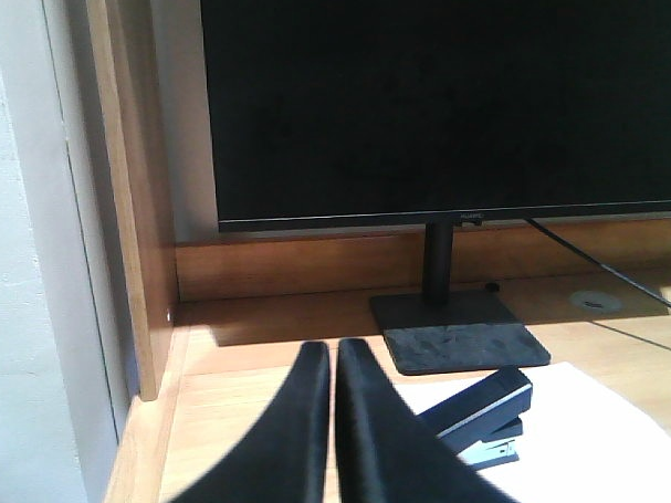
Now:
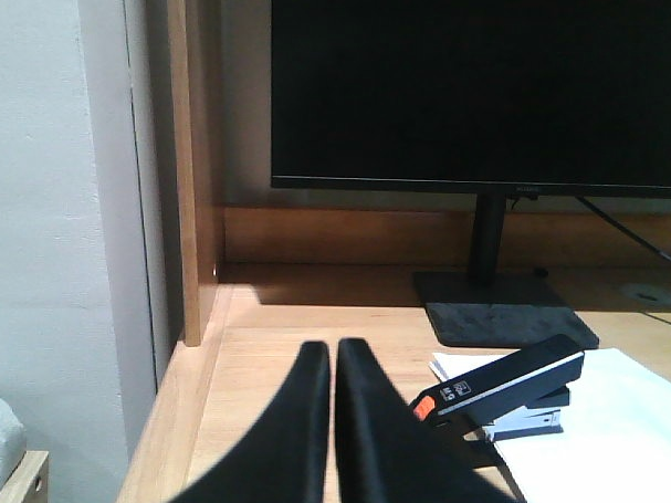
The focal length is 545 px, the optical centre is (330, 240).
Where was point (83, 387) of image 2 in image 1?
[38, 452]
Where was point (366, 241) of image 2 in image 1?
[321, 269]
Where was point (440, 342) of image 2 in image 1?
[399, 371]
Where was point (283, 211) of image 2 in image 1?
[235, 246]
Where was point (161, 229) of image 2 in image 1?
[110, 278]
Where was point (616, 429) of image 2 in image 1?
[570, 450]
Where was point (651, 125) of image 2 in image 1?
[582, 145]
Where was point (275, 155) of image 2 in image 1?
[221, 199]
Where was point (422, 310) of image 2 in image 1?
[380, 337]
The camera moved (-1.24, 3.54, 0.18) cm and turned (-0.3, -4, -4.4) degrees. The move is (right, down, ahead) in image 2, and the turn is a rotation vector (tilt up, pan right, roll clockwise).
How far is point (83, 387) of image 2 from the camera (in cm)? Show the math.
Same point in image 1: (38, 452)
Lens distortion: small
With the camera's turn undone = (38, 452) rotated by (0.3, 4, 4.4) degrees = (71, 421)
Disparity in y = 421 - 387 = 34 px
Pixels from centre = 421 - 240 = 181 px
Depth = (focal length * move down - pixels from centre * move ahead) / disparity = (545 * 3.54 - 181 * 0.18) / 34 = (1929.3 - 32.58) / 34 = 1896.72 / 34 = 55.8 cm
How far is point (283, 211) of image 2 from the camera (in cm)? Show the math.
Same point in image 1: (235, 246)
Lens distortion: small
With the camera's turn undone = (235, 246) rotated by (0.3, 4, 4.4) degrees = (274, 237)
Disparity in y = 237 - 211 = 26 px
Pixels from centre = 237 - 240 = -3 px
Depth = (focal length * move down - pixels from centre * move ahead) / disparity = (545 * 3.54 - (-3) * 0.18) / 26 = (1929.3 - (-0.54)) / 26 = 1929.84 / 26 = 74.2 cm
